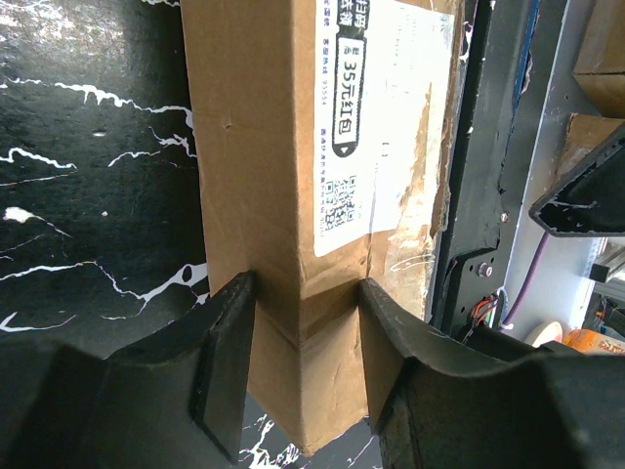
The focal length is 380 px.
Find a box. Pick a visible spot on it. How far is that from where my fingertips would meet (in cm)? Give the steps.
Where the fingertips would meet: pixel (309, 287), depth ≈ 14.9 cm
Box: pixel (319, 98), depth ≈ 10.5 cm
Forward = object depth - fingertip depth = 10.5 - 14.9 = -4.4 cm
Right of the fingertips ≈ 0.4 cm
Down from the fingertips ≈ -5.8 cm
Straight-line distance = √(forward² + right² + down²) = √((-4.4)² + 0.4² + (-5.8)²) = 7.3 cm
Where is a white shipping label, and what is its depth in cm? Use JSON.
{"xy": [383, 51], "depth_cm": 11.5}
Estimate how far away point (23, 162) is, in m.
0.12
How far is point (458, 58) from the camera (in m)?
0.14
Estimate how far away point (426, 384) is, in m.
0.07
